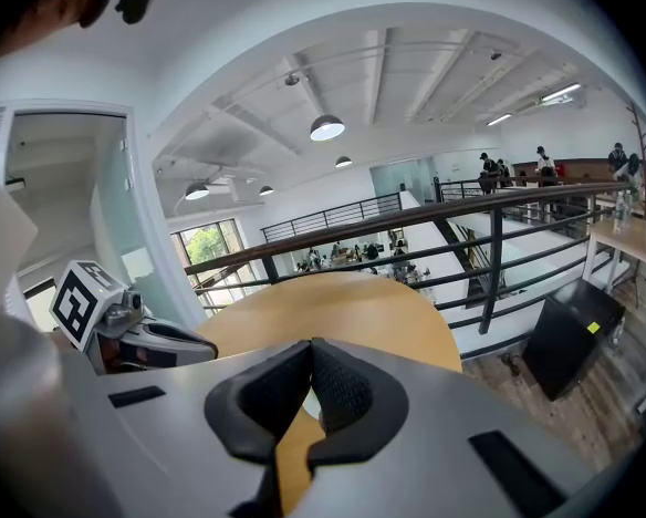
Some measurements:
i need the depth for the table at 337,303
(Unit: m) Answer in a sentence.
I'd say 0.62 m.
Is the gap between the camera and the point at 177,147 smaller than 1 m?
No.
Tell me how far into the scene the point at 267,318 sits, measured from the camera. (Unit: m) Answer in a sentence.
It's roughly 0.64 m from the lens.
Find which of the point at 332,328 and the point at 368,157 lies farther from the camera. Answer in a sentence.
The point at 368,157 lies farther out.
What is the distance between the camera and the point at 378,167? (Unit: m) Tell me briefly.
5.84 m or so.
